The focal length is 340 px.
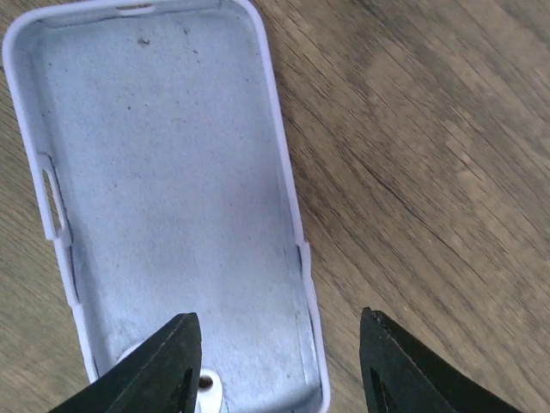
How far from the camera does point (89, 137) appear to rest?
107mm

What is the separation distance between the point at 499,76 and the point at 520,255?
0.242ft

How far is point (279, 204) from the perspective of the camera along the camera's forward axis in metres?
0.120

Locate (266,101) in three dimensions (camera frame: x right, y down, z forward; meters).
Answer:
(-0.004, -0.037, 0.116)

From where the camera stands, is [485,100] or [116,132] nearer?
[116,132]

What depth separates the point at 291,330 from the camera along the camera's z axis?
0.405 ft

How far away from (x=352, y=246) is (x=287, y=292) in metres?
0.030

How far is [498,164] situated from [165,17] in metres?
0.136

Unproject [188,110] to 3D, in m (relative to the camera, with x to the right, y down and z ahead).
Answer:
(-0.030, -0.033, 0.111)

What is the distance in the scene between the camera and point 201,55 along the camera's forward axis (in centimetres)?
11.2

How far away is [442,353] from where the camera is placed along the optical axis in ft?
0.455

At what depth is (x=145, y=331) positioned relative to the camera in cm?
11.5

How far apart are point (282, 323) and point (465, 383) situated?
0.074m

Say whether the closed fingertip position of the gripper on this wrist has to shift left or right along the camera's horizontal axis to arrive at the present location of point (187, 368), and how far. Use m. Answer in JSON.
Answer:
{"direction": "left", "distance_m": 0.023}

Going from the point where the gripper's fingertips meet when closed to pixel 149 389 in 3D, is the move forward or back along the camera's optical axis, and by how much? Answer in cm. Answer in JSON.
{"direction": "back", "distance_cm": 3.5}

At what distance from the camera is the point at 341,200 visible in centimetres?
12.6

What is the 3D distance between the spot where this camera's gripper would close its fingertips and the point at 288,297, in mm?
27

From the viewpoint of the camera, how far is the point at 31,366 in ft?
0.377

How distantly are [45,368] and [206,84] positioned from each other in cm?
11.2

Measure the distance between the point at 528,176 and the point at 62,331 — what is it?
18.8cm

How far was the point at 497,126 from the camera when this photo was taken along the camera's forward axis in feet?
0.435

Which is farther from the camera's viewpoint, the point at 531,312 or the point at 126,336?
the point at 531,312

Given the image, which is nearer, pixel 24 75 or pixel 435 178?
pixel 24 75

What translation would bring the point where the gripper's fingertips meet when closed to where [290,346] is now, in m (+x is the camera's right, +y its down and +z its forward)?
(0.004, 0.016, 0.029)

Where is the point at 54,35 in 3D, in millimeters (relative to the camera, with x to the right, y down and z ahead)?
(-71, -55, 105)
